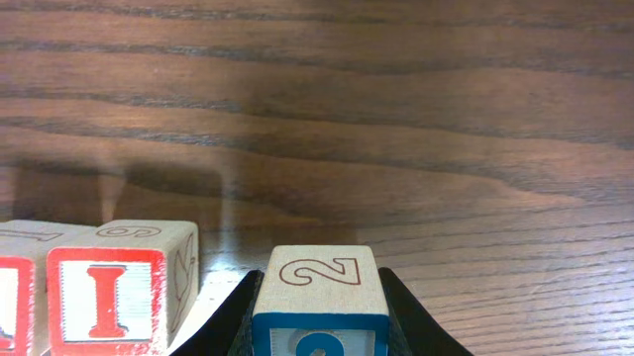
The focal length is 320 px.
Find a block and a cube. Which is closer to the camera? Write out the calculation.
Block: at (320, 311), depth: about 7.2 cm
Cube: at (30, 237), depth: about 9.4 cm
Depths: 7.2 < 9.4
Answer: block
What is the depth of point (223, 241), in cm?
11.4
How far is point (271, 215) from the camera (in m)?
0.11
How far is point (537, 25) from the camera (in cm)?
11.5
